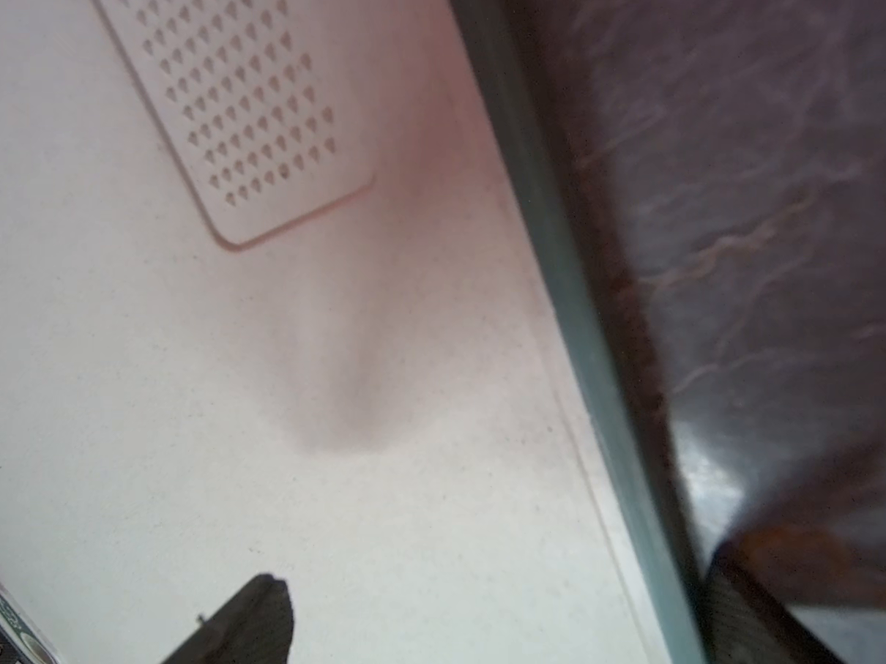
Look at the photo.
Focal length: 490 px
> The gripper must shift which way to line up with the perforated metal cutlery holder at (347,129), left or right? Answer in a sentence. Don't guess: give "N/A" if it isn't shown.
N/A
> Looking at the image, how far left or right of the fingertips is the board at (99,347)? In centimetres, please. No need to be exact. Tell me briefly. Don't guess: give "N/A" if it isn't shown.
10 cm left, more or less.
